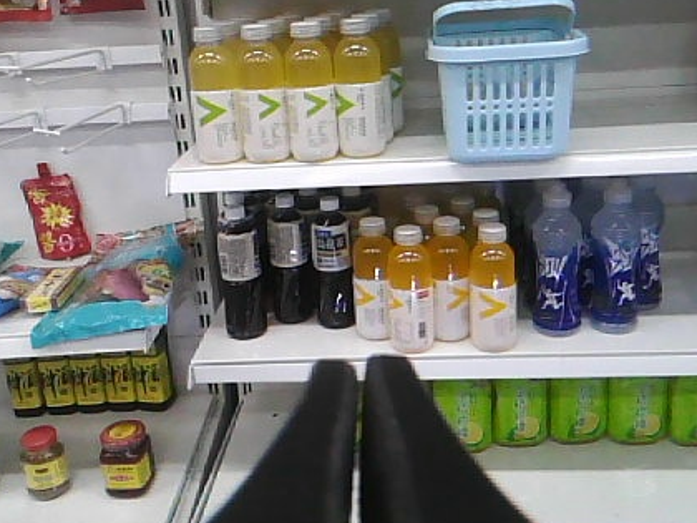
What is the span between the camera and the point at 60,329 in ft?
3.50

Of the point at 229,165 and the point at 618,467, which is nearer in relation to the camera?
the point at 229,165

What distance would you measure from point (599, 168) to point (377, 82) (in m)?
0.33

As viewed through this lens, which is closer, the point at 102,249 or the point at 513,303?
the point at 513,303

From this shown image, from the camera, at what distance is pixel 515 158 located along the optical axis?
3.260 feet

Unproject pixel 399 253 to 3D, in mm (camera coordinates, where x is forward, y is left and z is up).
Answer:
(1031, -63, 10)

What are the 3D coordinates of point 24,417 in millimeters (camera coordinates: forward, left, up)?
(1430, 550, -263)

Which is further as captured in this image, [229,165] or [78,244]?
[78,244]

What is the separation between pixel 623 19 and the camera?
1346 mm

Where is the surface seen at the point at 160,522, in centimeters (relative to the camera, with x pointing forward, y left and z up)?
(117.9, 26.2, -36.1)

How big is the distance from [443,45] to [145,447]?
0.71 metres

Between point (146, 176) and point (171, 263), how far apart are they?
212 millimetres

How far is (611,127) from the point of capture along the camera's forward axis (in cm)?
120.1

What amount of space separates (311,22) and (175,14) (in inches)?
8.73

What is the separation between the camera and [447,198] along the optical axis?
1.17 m

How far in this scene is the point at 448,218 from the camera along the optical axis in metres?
1.09

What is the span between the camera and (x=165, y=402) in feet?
4.56

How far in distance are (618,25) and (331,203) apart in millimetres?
624

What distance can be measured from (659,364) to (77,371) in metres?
0.91

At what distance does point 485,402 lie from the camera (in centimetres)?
120.3

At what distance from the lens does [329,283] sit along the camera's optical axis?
1.11 m
